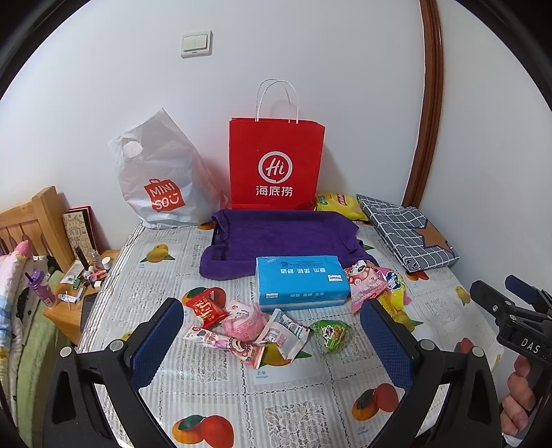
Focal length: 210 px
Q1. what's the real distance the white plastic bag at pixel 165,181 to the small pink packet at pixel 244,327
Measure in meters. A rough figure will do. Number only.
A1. 0.37

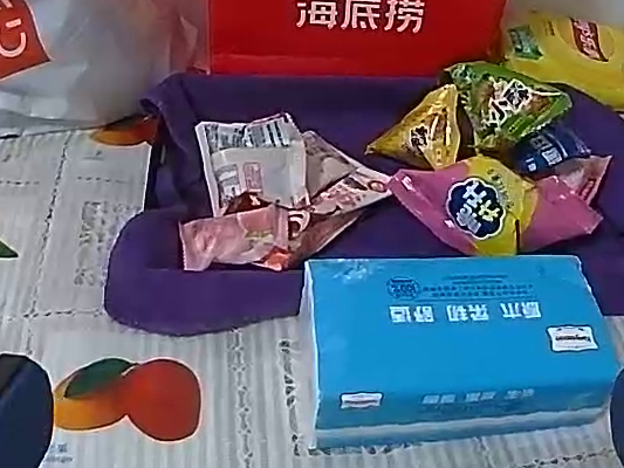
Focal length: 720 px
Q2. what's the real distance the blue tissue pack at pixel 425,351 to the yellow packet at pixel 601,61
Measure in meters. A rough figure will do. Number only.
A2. 0.39

